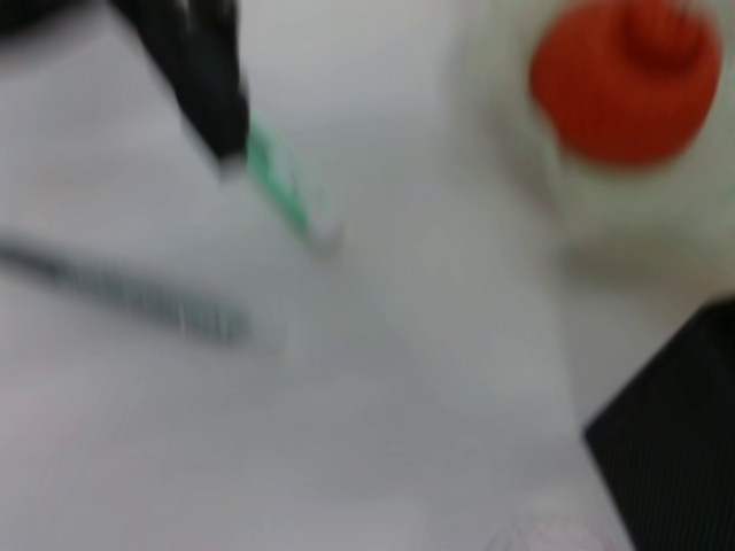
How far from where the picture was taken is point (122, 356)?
0.311m

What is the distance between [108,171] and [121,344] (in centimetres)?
10.4

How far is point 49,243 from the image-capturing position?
13.43 inches

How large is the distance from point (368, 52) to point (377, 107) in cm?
4.7

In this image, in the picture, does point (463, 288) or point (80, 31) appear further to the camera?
point (80, 31)

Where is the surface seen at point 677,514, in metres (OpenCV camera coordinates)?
(0.101, 0.080, 0.235)

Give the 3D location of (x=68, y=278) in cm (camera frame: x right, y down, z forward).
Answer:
(-14.5, 0.1, 33.2)

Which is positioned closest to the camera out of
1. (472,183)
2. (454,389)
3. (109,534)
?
(109,534)

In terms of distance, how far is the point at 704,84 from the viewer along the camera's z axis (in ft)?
1.105

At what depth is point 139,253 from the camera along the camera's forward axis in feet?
1.118

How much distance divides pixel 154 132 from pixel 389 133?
0.423 feet

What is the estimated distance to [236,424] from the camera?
29.8cm

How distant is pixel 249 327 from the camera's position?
32.2 centimetres

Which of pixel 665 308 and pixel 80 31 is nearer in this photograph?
pixel 665 308

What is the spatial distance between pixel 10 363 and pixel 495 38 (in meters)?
0.288

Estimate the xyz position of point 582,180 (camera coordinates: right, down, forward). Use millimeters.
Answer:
(106, -49, 356)

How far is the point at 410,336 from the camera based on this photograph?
32.3cm

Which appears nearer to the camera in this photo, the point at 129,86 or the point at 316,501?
the point at 316,501

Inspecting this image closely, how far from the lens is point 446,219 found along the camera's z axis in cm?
36.0

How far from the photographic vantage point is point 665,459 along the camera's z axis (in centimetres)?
23.4

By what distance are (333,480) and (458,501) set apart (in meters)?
0.052

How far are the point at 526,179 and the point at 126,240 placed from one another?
8.20 inches

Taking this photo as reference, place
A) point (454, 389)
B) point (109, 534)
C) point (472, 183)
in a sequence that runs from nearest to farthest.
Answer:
point (109, 534)
point (454, 389)
point (472, 183)
